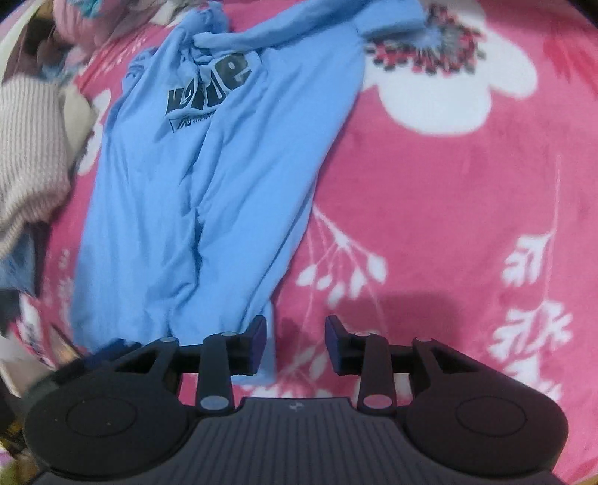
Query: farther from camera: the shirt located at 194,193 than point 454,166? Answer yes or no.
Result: yes
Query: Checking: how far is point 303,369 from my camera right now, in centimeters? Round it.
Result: 20 centimeters or so.
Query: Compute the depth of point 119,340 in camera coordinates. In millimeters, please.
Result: 253 millimeters.
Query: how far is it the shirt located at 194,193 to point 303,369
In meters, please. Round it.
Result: About 0.18 meters, straight-line.
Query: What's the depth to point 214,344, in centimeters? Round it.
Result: The camera is 8 centimeters from point 214,344.
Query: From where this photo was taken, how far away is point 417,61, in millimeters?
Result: Point 417,61 sits about 185 millimeters away.
